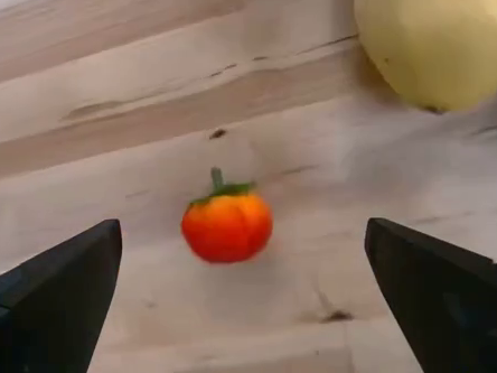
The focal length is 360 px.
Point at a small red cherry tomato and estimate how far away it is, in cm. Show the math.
Pixel: (228, 224)
Endpoints: (194, 200), (265, 245)
Apparent span = √((265 - 194)² + (245 - 200)²) = 84 px
True span ≈ 3.1 cm
Distance from the camera = focal length × true span / apparent span = 360 × 3.1 / 84 = 13.3 cm
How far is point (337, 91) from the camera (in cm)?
14.4
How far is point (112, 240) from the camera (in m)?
0.10
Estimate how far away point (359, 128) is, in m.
0.14
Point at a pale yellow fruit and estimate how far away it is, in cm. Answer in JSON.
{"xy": [456, 30], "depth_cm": 9.4}
